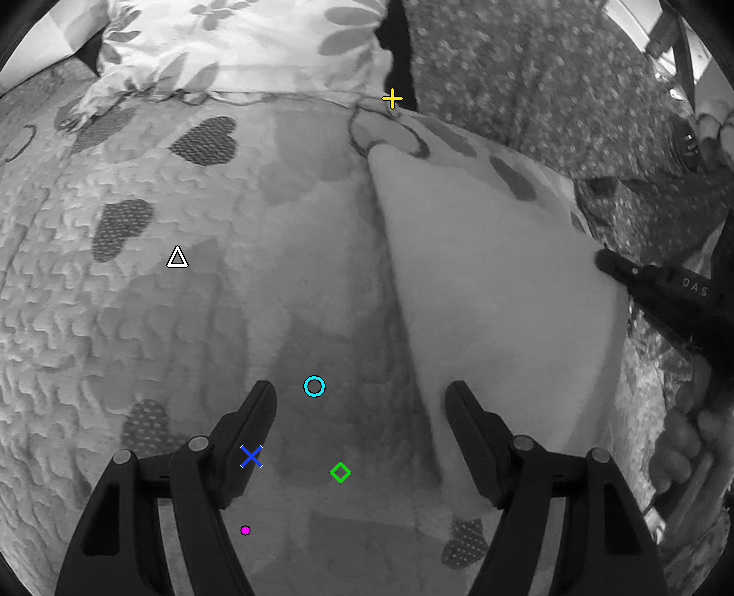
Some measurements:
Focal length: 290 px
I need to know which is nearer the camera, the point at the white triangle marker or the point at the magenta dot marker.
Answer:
The point at the magenta dot marker
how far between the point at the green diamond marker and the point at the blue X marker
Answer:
~7.6 cm
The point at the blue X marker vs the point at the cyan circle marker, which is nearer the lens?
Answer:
The point at the blue X marker
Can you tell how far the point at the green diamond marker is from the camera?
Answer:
~13.5 cm
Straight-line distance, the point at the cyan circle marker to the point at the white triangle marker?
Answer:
~12.6 cm
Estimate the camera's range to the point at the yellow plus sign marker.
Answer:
~37.3 cm
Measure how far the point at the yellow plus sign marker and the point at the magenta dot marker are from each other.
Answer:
~52.0 cm
